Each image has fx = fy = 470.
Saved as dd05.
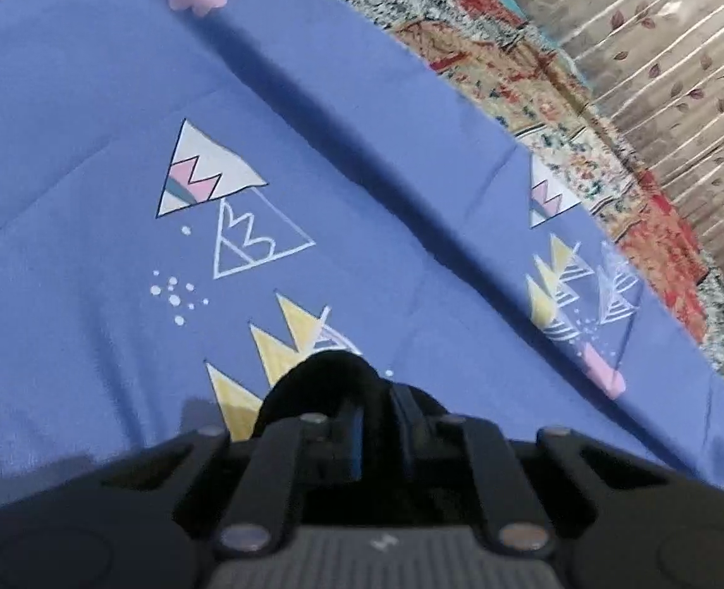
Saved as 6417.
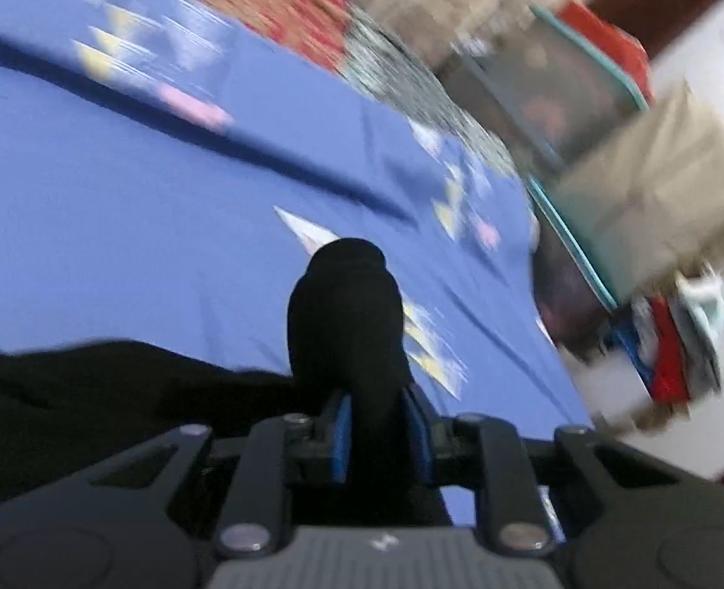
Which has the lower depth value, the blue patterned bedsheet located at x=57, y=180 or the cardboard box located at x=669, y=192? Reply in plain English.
The blue patterned bedsheet is nearer the lens.
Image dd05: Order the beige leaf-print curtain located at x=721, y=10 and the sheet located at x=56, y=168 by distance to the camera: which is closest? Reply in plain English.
Closer: the sheet
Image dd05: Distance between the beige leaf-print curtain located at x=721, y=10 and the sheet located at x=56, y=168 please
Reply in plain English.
Estimated: 54.0 inches.
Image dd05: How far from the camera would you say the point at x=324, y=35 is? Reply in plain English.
Roughly 17.7 inches.
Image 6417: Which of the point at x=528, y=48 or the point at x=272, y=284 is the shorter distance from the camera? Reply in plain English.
The point at x=272, y=284, I think.
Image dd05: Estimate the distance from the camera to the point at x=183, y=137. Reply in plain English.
Estimated at 13.1 inches.
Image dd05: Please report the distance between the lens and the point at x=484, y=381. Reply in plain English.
I'd say 15.6 inches.
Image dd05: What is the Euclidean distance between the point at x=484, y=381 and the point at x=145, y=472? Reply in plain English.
Around 14.0 inches.
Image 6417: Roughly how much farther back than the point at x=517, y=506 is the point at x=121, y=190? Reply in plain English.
Estimated 12.1 inches.
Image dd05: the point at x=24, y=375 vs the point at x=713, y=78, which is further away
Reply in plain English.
My answer is the point at x=713, y=78.
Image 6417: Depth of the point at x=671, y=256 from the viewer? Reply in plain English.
Approximately 31.1 inches.
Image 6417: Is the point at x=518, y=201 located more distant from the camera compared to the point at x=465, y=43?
no
